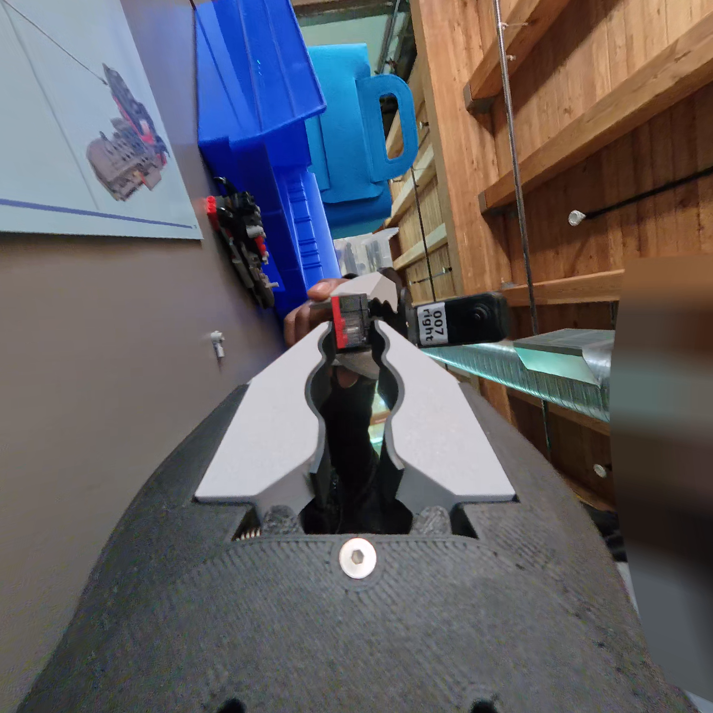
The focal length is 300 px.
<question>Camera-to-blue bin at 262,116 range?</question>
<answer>9.1 inches.</answer>
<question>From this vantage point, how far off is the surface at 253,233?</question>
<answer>9.1 inches.</answer>
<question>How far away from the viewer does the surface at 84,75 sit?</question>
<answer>4.2 inches.</answer>
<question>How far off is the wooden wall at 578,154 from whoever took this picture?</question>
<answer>99.2 inches.</answer>
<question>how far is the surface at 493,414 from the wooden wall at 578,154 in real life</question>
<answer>137.8 inches.</answer>
